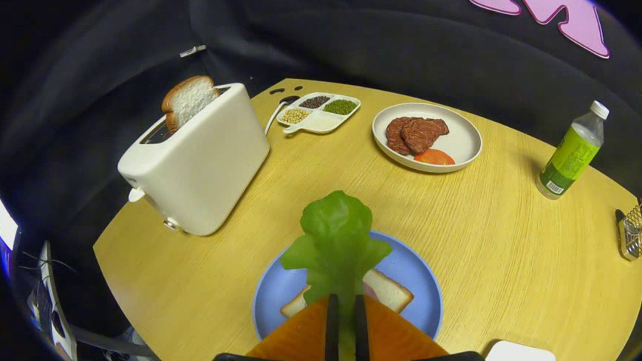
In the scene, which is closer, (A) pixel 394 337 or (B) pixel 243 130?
(A) pixel 394 337

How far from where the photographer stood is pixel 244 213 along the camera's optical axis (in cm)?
35.0

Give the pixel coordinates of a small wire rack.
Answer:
[639,229]

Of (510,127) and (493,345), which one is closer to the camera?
(493,345)

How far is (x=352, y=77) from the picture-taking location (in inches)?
25.50

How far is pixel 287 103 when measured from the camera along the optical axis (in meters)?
0.585

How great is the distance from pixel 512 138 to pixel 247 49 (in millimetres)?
888

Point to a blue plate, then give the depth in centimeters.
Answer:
(421, 285), 21.9 centimeters

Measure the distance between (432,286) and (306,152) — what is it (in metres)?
0.317

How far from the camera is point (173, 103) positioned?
26.0 centimetres

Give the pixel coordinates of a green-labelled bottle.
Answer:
(572, 152)

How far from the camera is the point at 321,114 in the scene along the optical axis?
1.590 feet

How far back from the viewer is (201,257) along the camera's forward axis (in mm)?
307

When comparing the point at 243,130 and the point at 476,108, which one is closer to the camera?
the point at 243,130

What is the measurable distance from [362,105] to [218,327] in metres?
0.546

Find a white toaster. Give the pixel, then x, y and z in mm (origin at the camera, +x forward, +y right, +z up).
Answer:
(199,163), at (280, -154, 28)

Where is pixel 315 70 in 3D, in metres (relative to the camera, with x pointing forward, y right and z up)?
(0.697, -0.026, 0.402)

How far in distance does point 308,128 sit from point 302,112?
68 millimetres

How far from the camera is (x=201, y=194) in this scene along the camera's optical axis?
0.954 ft

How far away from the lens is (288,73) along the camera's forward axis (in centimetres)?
76.4

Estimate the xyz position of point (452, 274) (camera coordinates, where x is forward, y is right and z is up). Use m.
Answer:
(0.236, 0.155, -0.127)

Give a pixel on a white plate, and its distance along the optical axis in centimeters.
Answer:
(462, 145), 38.3 centimeters
